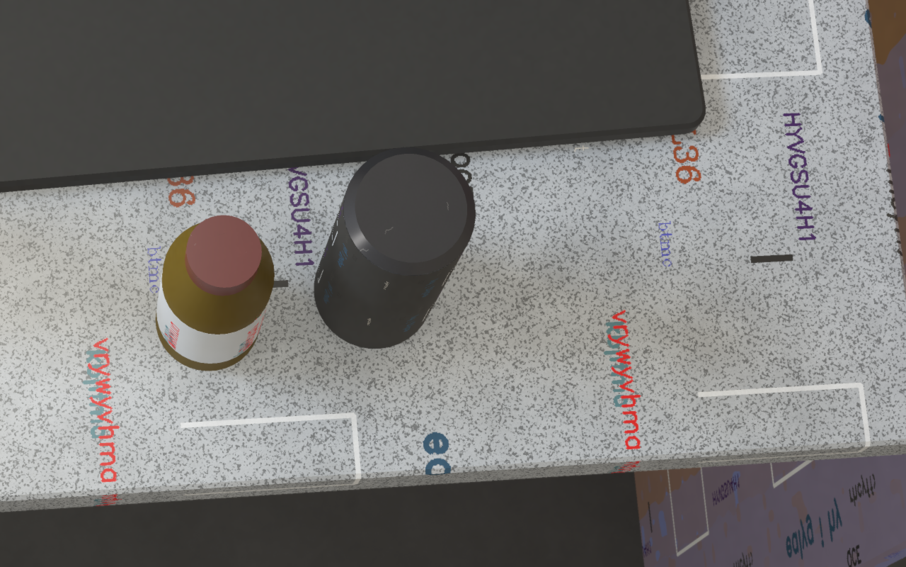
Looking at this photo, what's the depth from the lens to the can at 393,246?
1066 mm
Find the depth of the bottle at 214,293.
1084 mm
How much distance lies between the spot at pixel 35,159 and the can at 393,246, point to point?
200 mm
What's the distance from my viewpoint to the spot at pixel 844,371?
1222 mm
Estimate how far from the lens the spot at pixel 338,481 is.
1181 mm
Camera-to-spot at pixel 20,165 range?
1179 mm
